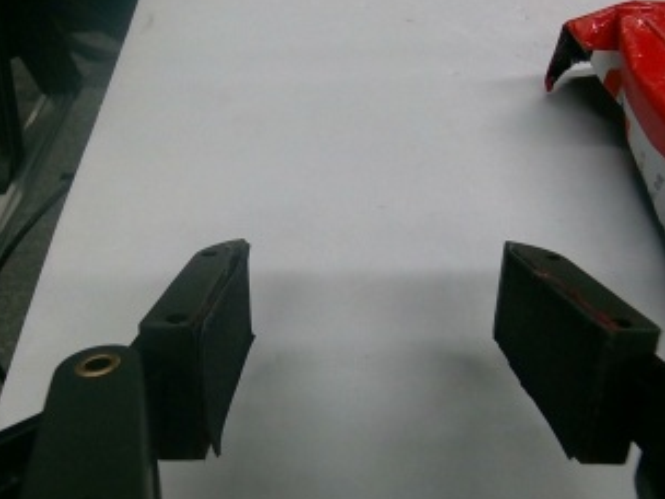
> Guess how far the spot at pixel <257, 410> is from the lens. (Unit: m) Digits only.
0.11
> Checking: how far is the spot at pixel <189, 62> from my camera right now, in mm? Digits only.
190
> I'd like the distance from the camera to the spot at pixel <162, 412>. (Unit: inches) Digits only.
3
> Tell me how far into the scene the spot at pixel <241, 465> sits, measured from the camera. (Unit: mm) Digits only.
105
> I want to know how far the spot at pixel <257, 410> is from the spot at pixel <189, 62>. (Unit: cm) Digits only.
14
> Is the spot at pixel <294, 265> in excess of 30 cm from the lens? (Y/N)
N.
